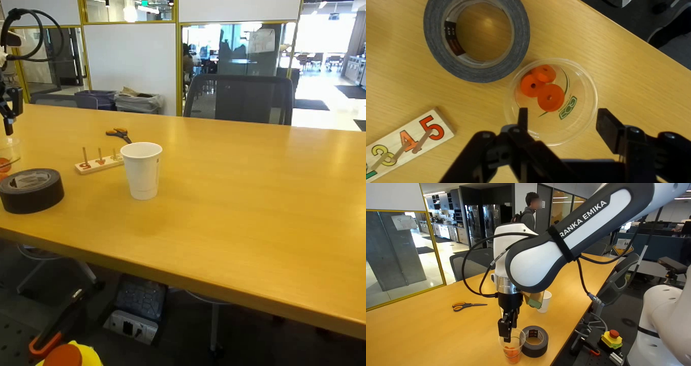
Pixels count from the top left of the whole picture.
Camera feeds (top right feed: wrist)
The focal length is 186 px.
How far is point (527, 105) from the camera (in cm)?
30.1
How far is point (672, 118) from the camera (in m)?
0.34
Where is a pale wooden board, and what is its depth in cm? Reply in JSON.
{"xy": [415, 132], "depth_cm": 28.7}
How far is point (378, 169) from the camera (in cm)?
30.0
